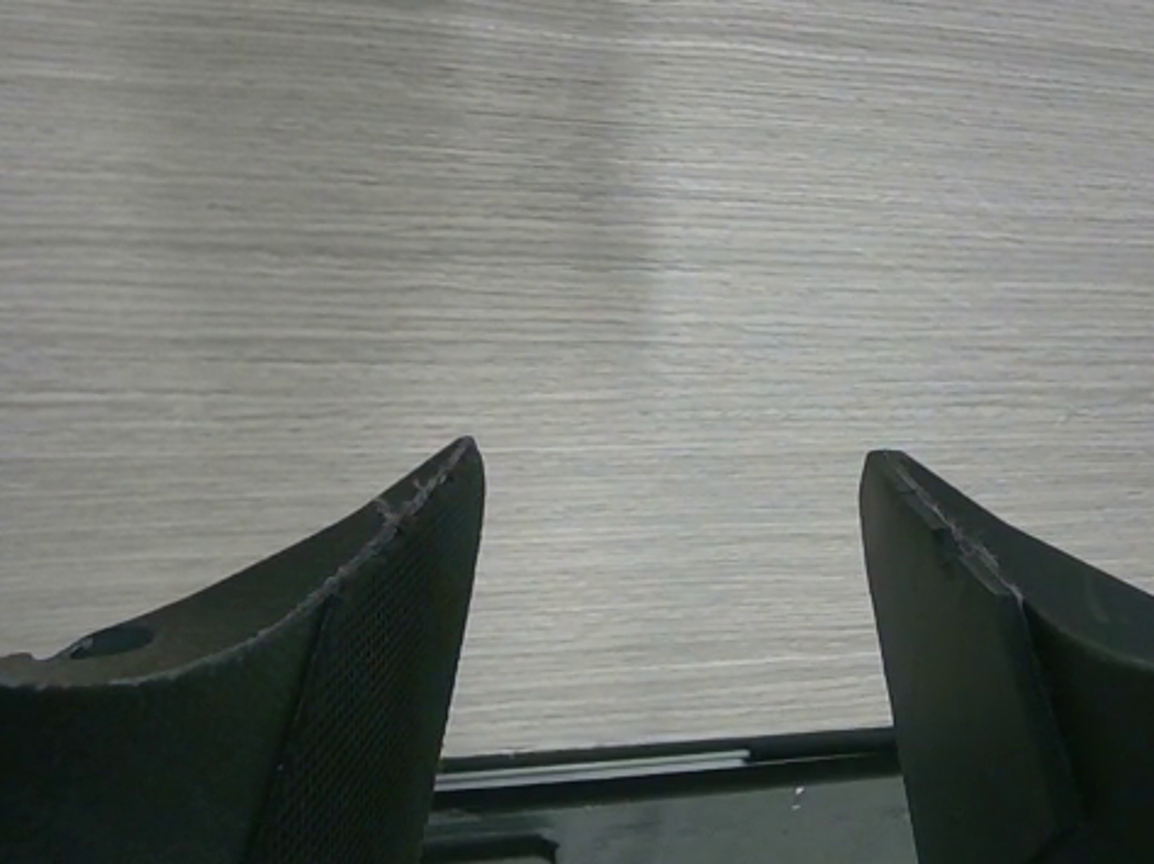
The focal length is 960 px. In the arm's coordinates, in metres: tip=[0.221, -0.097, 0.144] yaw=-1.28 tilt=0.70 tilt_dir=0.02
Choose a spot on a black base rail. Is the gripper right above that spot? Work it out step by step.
Black base rail: pixel (651, 828)
Going straight down, the gripper lands at: (580, 313)
Offset right in the picture ≈ 0.020 m
Offset up in the picture ≈ -0.180 m
Picture right, in the arm's axes = (cos(yaw), sin(yaw)) = (cos(-1.28), sin(-1.28)) = (0.287, -0.958)
Picture up, in the arm's axes = (-sin(yaw), cos(yaw)) = (0.958, 0.287)
Move = offset right · picture right + offset up · picture up = 0.020 · (0.287, -0.958) + (-0.180) · (0.958, 0.287) = (-0.167, -0.071) m
New position = tip + move = (0.221, -0.097) + (-0.167, -0.071) = (0.054, -0.168) m
Length of the move = √((-0.167)² + (-0.071)²) = 0.181 m
Lined up (within 0.02 m)? 0.181 ≥ 0.02, so no
